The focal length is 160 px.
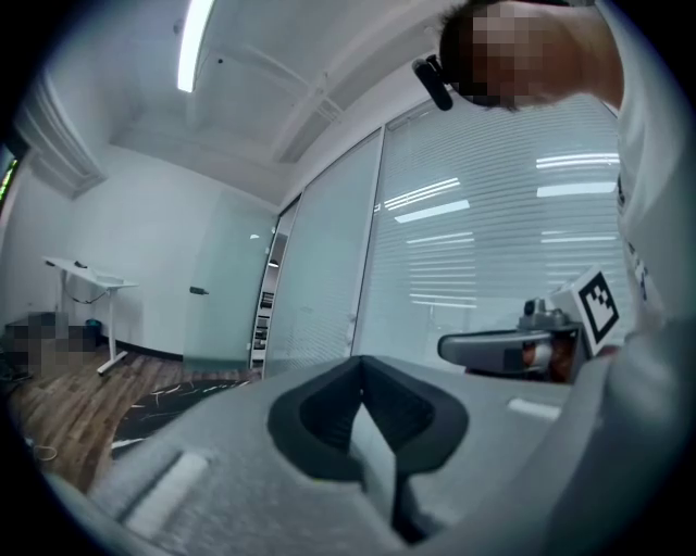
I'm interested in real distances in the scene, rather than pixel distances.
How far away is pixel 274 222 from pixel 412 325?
2423 mm

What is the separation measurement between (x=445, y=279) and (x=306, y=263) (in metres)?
0.908

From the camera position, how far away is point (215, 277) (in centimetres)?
171.2

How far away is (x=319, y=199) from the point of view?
124.8cm

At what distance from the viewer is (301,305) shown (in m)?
1.039

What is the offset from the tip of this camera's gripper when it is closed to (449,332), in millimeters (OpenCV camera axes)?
(263, 109, 302)

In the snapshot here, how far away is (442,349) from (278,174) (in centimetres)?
320.9

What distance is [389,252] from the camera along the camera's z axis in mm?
624

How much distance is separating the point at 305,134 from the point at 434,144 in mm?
2213

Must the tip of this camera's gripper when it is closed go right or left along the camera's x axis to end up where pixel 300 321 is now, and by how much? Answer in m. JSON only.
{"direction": "left", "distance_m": 0.348}

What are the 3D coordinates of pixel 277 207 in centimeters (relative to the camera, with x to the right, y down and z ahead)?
(-117.8, -105.7, 232.5)

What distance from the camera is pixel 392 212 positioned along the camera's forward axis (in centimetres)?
65.9

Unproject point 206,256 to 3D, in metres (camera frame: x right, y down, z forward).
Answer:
(-1.814, -0.231, 1.620)

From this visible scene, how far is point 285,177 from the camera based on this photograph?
2.500 m

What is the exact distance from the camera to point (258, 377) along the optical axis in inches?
70.91

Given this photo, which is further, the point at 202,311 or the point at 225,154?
the point at 225,154

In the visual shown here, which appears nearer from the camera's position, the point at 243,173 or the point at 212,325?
the point at 212,325

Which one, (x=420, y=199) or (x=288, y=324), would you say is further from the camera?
(x=288, y=324)

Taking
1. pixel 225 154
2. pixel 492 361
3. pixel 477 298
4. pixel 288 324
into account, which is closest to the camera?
pixel 492 361

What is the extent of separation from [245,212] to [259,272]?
0.861 meters

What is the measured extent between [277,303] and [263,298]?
4.216 ft

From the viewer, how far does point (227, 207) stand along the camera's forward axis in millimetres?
1781

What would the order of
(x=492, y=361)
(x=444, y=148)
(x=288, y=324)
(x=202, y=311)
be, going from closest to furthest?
1. (x=492, y=361)
2. (x=444, y=148)
3. (x=288, y=324)
4. (x=202, y=311)

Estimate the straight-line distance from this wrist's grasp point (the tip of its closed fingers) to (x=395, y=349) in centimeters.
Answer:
47.1

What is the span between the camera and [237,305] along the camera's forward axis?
1.909 meters

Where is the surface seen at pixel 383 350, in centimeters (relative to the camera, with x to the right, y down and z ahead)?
(10.6, 26.5, 54.7)

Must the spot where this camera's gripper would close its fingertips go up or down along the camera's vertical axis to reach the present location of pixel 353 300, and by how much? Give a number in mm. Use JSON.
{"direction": "down", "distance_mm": 51}
